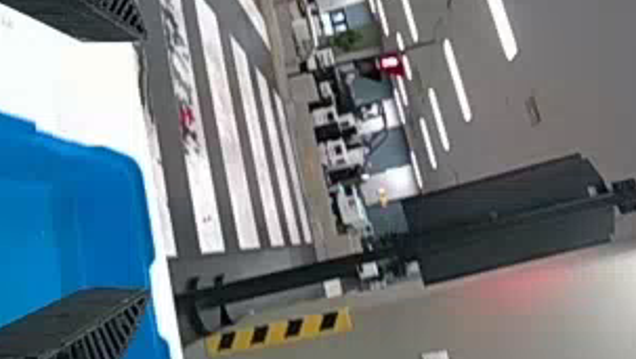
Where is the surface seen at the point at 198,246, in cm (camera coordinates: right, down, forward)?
(-71.5, 39.9, 272.6)

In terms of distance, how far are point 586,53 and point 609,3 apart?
443 millimetres

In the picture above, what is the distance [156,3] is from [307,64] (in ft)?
16.38

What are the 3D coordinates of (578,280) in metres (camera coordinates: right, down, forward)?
(1.272, 0.492, 2.256)

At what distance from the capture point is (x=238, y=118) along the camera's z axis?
4.20m

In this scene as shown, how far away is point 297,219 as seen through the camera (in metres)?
6.07

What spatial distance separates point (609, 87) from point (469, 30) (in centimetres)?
289.0

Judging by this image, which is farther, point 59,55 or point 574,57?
point 574,57

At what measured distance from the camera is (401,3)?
7321 mm

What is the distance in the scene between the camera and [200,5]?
3.85 m

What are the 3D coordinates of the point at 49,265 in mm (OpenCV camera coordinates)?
(-268, 86, 451)

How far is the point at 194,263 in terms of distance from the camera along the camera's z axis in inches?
102.83

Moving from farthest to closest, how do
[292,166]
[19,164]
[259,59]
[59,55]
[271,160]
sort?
[292,166], [259,59], [271,160], [59,55], [19,164]

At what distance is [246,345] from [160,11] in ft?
7.02

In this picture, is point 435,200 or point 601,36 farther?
point 601,36

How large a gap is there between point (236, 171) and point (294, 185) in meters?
2.67

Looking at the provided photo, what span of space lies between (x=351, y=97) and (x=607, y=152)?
17.386ft

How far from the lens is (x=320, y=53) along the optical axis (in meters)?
7.69

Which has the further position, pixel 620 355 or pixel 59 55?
pixel 620 355

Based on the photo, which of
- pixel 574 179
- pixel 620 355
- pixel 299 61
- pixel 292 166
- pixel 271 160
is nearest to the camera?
pixel 574 179

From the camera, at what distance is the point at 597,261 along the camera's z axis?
89.06 inches

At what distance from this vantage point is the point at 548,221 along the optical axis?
5.318 feet

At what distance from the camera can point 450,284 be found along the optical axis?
93.47 inches
